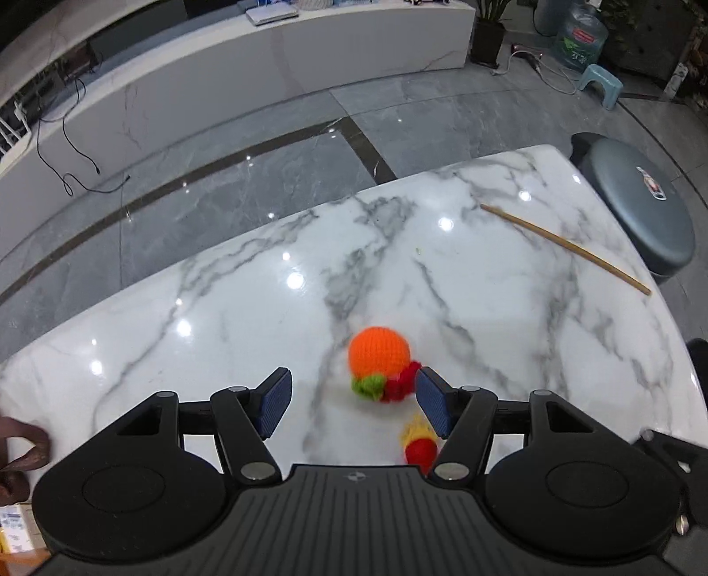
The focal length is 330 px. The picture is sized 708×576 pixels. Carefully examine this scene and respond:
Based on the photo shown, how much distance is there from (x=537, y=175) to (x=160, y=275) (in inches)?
16.24

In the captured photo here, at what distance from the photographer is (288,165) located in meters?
0.865

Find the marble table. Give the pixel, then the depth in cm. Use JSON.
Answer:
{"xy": [248, 310], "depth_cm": 25.8}

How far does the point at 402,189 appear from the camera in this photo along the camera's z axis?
0.307 meters

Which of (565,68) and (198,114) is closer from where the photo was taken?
(198,114)

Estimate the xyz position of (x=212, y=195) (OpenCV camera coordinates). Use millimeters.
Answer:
(-401, -279, 830)

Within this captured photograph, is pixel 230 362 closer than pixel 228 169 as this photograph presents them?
Yes

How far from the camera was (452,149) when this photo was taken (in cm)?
89.4

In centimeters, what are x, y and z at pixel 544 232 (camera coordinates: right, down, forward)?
(18.5, -6.3, 28.4)

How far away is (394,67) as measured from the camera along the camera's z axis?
1021 millimetres

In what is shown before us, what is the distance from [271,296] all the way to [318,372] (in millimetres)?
73

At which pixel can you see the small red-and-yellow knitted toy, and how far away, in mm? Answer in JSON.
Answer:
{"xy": [418, 445], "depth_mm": 200}

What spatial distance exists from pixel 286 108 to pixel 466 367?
41.72 inches

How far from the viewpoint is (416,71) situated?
3.515ft

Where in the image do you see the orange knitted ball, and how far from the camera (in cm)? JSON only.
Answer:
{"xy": [379, 355], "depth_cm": 20.6}

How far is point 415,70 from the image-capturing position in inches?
42.00

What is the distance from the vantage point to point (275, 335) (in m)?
0.250

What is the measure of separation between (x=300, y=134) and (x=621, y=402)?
1005 mm

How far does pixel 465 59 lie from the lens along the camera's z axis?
1.076 meters

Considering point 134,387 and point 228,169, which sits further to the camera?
point 228,169
